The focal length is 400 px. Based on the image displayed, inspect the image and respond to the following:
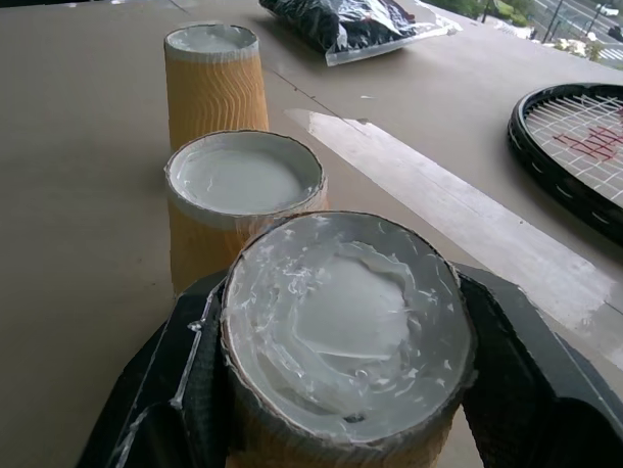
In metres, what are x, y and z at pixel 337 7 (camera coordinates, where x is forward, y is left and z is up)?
(0.410, -0.027, 0.232)

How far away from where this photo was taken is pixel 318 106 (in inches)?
13.27

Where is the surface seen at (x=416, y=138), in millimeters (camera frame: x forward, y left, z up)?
(308, -79, 73)

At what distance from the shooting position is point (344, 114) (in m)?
0.329

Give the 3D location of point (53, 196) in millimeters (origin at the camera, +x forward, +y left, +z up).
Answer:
(225, 148, 21)

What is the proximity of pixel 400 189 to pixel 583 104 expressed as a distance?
206 mm

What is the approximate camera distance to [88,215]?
0.216 m

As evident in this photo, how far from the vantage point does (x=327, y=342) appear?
73mm

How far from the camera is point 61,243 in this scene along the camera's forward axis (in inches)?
7.84

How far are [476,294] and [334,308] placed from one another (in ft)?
0.092

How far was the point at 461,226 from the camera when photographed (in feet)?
0.770

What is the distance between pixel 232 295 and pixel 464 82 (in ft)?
1.323

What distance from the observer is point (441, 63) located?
440mm

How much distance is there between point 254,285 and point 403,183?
201 millimetres

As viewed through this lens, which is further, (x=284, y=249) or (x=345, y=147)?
(x=345, y=147)

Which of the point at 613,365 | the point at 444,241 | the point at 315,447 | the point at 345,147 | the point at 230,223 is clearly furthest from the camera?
the point at 345,147

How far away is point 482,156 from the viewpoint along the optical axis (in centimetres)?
29.5

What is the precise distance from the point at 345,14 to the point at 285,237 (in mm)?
388

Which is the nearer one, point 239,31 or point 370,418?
point 370,418

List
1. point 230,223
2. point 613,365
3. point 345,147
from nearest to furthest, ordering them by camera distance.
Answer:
1. point 230,223
2. point 613,365
3. point 345,147

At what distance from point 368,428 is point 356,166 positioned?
225 millimetres

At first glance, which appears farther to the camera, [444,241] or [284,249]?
[444,241]

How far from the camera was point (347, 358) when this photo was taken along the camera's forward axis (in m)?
0.071
